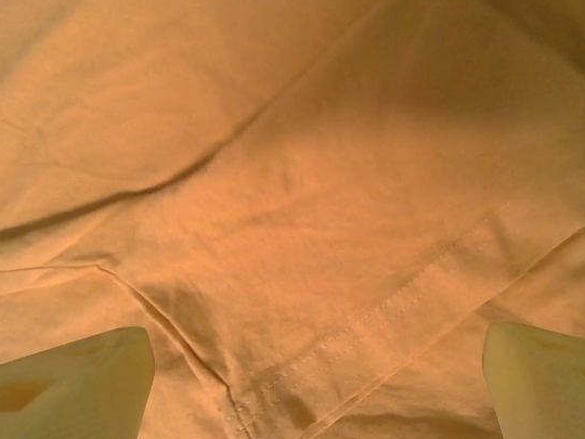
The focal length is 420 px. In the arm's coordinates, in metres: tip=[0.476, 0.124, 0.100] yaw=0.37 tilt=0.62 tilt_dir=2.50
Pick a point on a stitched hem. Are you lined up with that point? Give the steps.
Stitched hem: pixel (397, 306)
Where the gripper would land, going straight down: (389, 286)
Error right in the picture ≈ 0.002 m
Error up in the picture ≈ -0.007 m
Picture right, in the arm's axes = (cos(yaw), sin(yaw)) = (cos(0.37), sin(0.37)) = (0.932, 0.362)
Picture up, in the arm's axes = (-sin(yaw), cos(yaw)) = (-0.362, 0.932)
Move = error right * picture right + error up * picture up = 0.002 * (0.932, 0.362) + (-0.007) * (-0.362, 0.932) = (0.004, -0.006) m
Goal = tip + move = (0.476, 0.124) + (0.004, -0.006) = (0.480, 0.118) m
Distance to move = sqrt(0.004^2 + (-0.006)^2) = 0.007 m
Lined up (within 0.02 m)? 0.007 < 0.02, so yes
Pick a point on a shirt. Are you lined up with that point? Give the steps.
Shirt: pixel (234, 108)
Where the gripper would land, going straight down: (389, 286)
Error right in the picture ≈ -0.068 m
Error up in the picture ≈ 0.079 m
Picture right, in the arm's axes = (cos(yaw), sin(yaw)) = (cos(0.37), sin(0.37)) = (0.932, 0.362)
Picture up, in the arm's axes = (-sin(yaw), cos(yaw)) = (-0.362, 0.932)
Move = error right * picture right + error up * picture up = -0.068 * (0.932, 0.362) + 0.079 * (-0.362, 0.932) = (-0.092, 0.049) m
Goal = tip + move = (0.476, 0.124) + (-0.092, 0.049) = (0.384, 0.173) m
Distance to move = sqrt((-0.092)^2 + 0.049^2) = 0.104 m
Lined up (within 0.02 m)? 0.104 >= 0.02, so no
